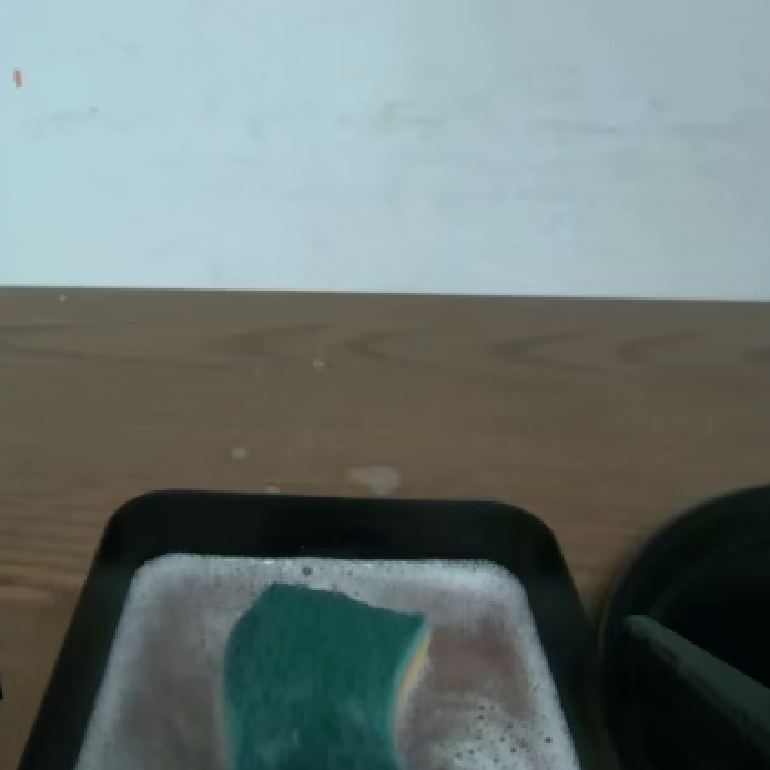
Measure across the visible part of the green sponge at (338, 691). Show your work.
True size ≈ 6.3 cm
Edges: (224, 690), (404, 693)
Size in the image = sqrt((404 - 224)^2 + (693 - 690)^2) = 180 px
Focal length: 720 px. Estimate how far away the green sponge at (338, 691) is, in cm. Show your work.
Distance from the camera = focal length * true size / size in the image = 720 * 6.3 / 180 = 25.2 cm
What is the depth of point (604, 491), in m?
0.39
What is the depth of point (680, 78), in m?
0.53
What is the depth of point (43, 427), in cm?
43.0
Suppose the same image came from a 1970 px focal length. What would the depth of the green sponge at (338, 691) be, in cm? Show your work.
Distance from the camera = focal length * true size / size in the image = 1970 * 6.3 / 180 = 69.0 cm
